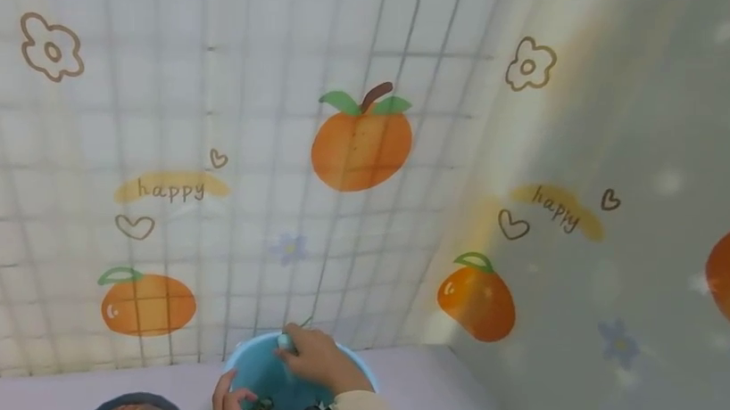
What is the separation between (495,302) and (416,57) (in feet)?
1.588

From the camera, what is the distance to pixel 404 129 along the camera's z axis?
0.666 metres

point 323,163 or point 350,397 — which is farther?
point 323,163

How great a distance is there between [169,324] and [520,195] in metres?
0.628

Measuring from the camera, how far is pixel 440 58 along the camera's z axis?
631 millimetres

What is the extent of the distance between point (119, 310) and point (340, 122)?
1.595 feet

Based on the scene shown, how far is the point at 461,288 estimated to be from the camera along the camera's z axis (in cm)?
88.8

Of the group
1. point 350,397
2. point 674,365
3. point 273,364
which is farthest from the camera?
point 273,364

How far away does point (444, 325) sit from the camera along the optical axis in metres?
0.965

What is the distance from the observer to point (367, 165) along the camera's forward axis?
66.8 centimetres

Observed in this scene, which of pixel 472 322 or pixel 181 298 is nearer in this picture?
pixel 181 298

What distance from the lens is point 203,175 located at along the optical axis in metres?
0.587

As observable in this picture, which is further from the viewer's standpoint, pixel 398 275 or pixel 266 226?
pixel 398 275

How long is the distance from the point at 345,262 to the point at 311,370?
244mm

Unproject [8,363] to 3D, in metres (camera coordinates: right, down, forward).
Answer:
(-0.621, 0.310, 0.641)

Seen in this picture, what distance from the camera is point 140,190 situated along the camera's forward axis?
0.564m

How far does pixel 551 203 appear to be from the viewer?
0.742 m

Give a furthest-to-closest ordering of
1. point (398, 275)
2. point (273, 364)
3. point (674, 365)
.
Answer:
point (398, 275) > point (273, 364) > point (674, 365)

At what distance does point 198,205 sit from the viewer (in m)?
0.609

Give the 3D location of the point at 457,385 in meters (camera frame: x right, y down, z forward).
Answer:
(0.172, 0.381, 0.884)

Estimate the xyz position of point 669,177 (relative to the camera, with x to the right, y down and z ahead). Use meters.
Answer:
(0.325, -0.029, 0.593)

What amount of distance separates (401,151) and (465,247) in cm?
26.8

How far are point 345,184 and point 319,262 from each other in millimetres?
161
